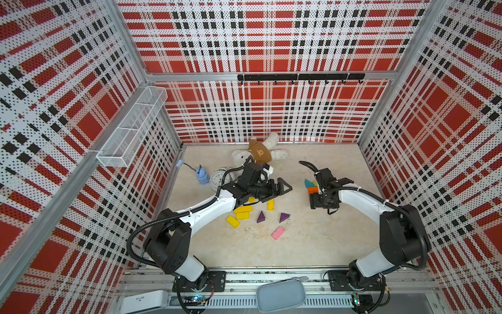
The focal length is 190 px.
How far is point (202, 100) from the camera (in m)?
1.038
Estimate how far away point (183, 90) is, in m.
0.981
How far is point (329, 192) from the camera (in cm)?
67.1
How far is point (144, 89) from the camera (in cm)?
87.1
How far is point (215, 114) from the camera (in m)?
1.113
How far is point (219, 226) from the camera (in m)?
0.905
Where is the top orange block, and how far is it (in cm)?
(310, 189), 101.4 cm
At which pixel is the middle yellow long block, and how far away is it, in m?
(243, 208), 0.948 m
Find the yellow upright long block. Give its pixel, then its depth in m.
(271, 203), 0.958 m
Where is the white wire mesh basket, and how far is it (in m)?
(120, 151), 0.693 m
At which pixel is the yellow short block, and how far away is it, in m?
(240, 216), 0.915 m
